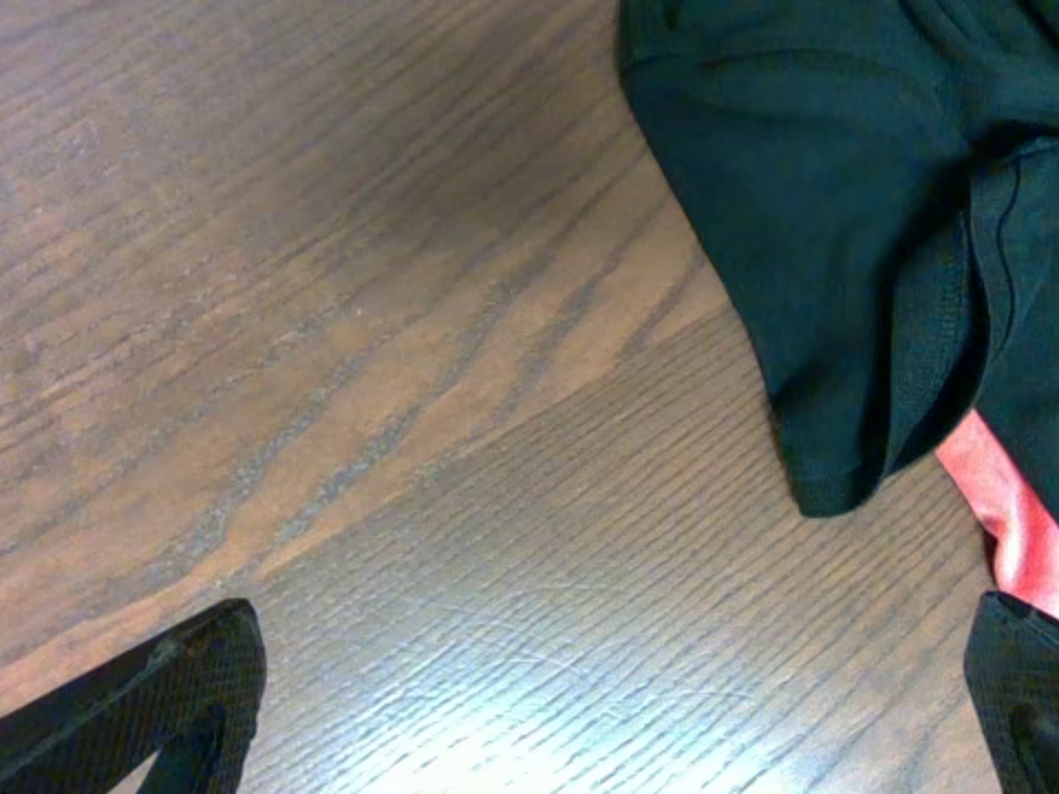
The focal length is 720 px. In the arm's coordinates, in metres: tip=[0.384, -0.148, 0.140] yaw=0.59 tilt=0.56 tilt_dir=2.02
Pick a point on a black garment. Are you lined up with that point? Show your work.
Black garment: at (996, 184)
Where the gripper would land: (571, 550)
Gap right in the image ≈ 0.138 m
Gap up in the image ≈ 0.122 m
Image right, in the arm's axes = (cos(yaw), sin(yaw)) = (cos(0.59), sin(0.59)) = (0.831, 0.556)
Image up, in the arm's axes = (-sin(yaw), cos(yaw)) = (-0.556, 0.831)
Move = gap right × image right + gap up × image up = 0.138 × (0.831, 0.556) + 0.122 × (-0.556, 0.831) = (0.047, 0.178) m
Goal = tip + move = (0.384, -0.148) + (0.047, 0.178) = (0.431, 0.030) m
Length of the move = √(0.047² + 0.178²) = 0.184 m
Lined up (within 0.02 m)? 0.184 ≥ 0.02, so no
